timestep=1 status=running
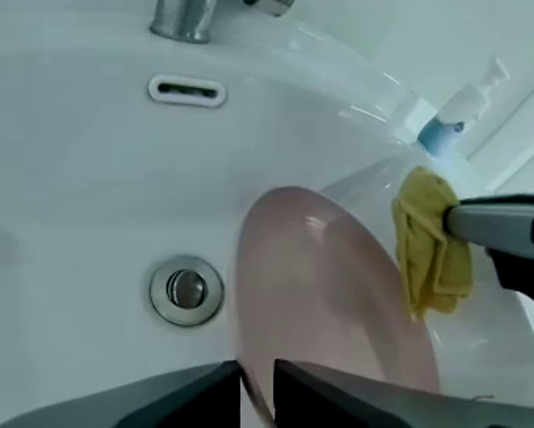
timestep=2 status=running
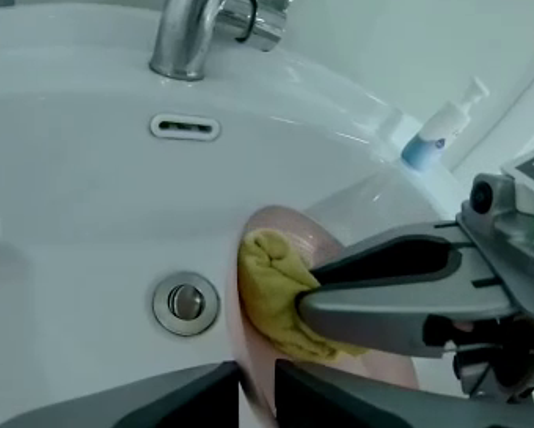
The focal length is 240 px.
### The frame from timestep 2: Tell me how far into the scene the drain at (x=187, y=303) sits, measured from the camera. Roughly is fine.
21cm.

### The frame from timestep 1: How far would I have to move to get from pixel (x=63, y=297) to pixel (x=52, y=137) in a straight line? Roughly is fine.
12cm.

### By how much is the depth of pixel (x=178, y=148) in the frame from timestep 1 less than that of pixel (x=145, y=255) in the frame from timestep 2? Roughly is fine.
3cm.

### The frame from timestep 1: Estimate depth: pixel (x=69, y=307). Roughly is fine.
14cm.

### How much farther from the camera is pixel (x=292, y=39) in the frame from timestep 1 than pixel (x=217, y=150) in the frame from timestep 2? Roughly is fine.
4cm.

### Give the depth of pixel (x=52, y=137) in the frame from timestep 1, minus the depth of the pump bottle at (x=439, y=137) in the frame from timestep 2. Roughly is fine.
-19cm.

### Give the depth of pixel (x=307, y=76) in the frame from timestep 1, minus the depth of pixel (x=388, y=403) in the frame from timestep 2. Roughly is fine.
17cm.

